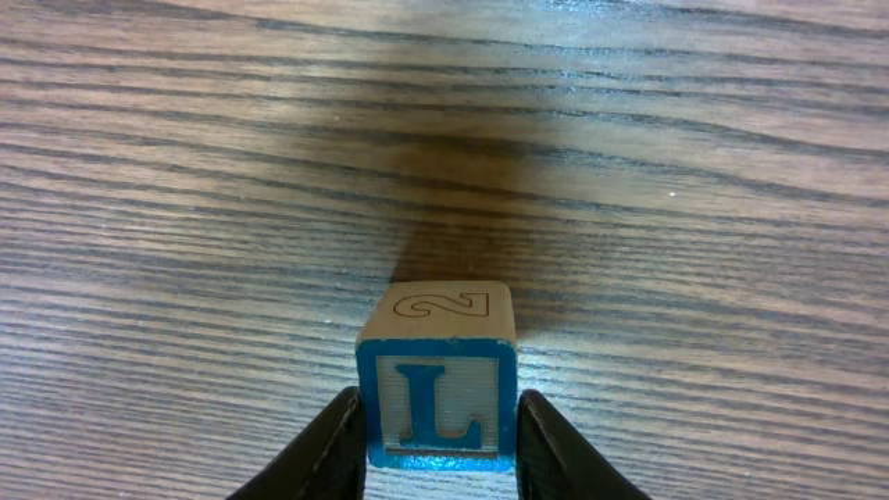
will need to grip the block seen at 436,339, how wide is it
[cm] 2.9 centimeters
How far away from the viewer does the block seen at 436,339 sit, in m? 0.082 meters
